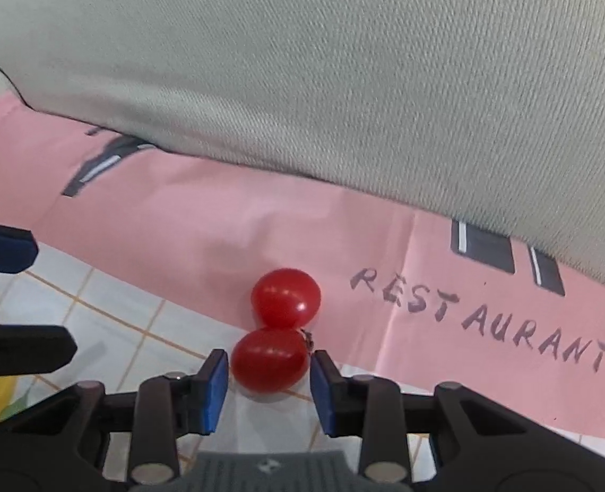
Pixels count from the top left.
Operator: the depth at the spot at (x=288, y=339)?
[a] 0.110 m
[b] 0.169 m
[c] 0.258 m
Robot: [b]
Operator: Could you work out the distance between the spot at (x=323, y=89) and the spot at (x=327, y=18)?
[a] 0.086 m
[b] 0.045 m
Robot: [b]
Operator: Looking at this photo, is the spot at (x=327, y=18) or the spot at (x=355, y=136) farther from where the picture was taken?
[a] the spot at (x=355, y=136)
[b] the spot at (x=327, y=18)
Robot: [a]
